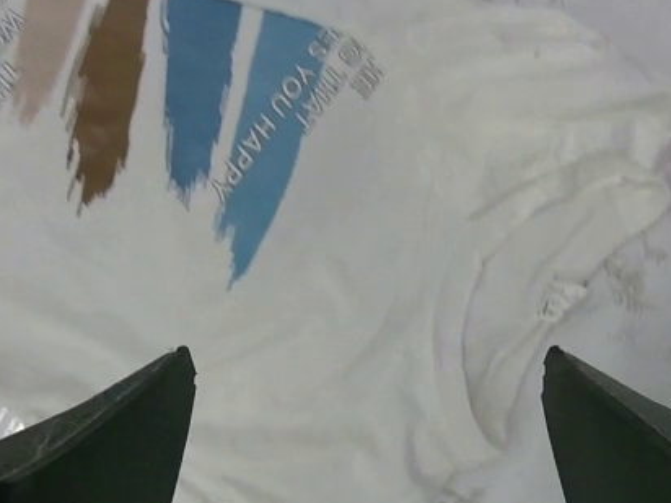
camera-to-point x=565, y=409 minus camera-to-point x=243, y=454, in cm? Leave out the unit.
-22.7
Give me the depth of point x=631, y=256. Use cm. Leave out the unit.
36.7
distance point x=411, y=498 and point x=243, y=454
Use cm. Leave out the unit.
9.8
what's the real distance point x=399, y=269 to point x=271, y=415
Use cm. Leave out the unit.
11.1
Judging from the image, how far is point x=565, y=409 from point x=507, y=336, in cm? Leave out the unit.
23.9
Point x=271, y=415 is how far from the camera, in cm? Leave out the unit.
35.9
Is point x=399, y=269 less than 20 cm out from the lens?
nope
